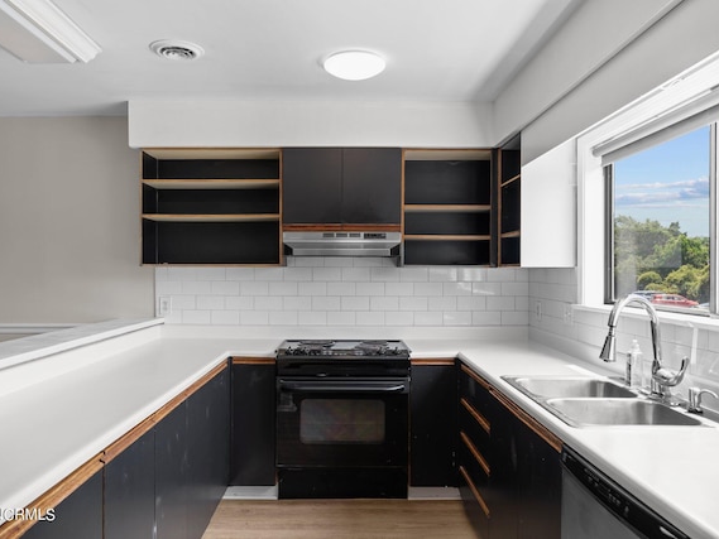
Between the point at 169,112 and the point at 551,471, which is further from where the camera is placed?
the point at 169,112

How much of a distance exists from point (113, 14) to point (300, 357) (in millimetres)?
1900

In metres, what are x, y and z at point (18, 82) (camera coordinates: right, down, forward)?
(-1.94, -1.06, 2.71)

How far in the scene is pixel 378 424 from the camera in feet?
9.32

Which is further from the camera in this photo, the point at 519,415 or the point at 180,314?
the point at 180,314

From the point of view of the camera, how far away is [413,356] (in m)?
2.86

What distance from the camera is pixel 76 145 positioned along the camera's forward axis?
333 centimetres

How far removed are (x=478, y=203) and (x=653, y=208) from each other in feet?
4.12

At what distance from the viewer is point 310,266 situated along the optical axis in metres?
3.42

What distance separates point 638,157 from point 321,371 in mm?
2012

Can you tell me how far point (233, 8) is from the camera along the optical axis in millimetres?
1945

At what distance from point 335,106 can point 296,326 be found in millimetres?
1497

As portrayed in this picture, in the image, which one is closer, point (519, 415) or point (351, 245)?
point (519, 415)

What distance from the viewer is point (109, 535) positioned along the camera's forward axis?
4.48 ft

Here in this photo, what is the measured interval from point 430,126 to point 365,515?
2343mm

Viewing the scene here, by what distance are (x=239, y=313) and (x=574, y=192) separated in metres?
2.27

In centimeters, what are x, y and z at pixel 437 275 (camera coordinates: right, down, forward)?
(55, 5, 345)

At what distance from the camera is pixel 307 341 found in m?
3.23

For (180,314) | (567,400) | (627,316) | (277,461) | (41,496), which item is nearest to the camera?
(41,496)

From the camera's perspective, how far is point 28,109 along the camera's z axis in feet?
10.4

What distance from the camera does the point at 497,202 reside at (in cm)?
315

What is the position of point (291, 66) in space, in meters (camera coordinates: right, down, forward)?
(-0.36, -1.06, 2.52)

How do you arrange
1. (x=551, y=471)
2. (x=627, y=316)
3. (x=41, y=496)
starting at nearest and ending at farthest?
1. (x=41, y=496)
2. (x=551, y=471)
3. (x=627, y=316)
